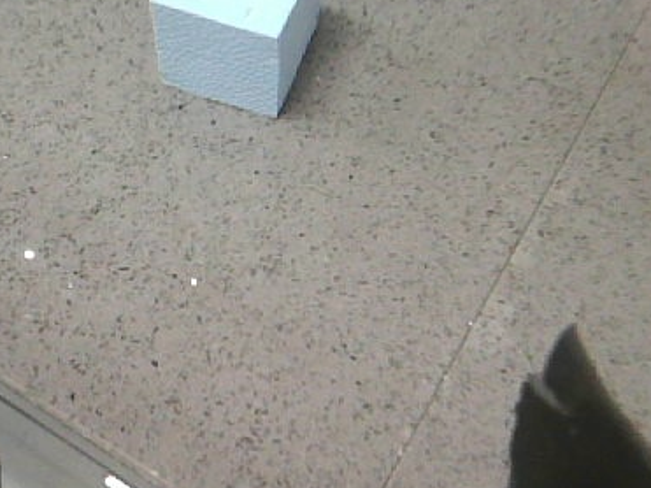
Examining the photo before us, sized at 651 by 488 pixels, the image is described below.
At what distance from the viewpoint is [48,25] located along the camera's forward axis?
42.2 cm

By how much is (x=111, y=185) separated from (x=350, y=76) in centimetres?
12.7

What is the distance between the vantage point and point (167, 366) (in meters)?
0.350

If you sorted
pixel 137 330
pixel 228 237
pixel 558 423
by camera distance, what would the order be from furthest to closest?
pixel 228 237 > pixel 137 330 > pixel 558 423

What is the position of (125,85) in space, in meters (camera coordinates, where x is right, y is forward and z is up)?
(-0.097, 0.409, 0.077)

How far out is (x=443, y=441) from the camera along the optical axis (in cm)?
34.7

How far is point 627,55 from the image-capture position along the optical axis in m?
0.440

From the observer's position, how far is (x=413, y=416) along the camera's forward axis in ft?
1.149

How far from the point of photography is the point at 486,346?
0.366 m

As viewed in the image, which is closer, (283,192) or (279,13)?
(279,13)

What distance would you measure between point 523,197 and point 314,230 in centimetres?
9.5

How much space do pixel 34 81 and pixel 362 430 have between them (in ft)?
0.739

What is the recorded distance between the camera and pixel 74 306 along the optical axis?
1.174ft

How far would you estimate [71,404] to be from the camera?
1.115 ft

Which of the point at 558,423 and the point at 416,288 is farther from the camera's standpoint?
the point at 416,288

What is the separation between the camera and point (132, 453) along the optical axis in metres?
0.334

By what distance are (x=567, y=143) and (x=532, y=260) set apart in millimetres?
65

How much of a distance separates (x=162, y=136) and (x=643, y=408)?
23.4cm

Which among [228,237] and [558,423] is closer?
[558,423]

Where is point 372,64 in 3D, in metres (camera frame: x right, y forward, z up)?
(0.023, 0.426, 0.088)

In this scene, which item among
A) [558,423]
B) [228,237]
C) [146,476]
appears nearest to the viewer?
[558,423]

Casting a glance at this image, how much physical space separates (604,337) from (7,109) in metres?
0.284

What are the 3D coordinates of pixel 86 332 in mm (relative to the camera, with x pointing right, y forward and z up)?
(-99, 353, -37)
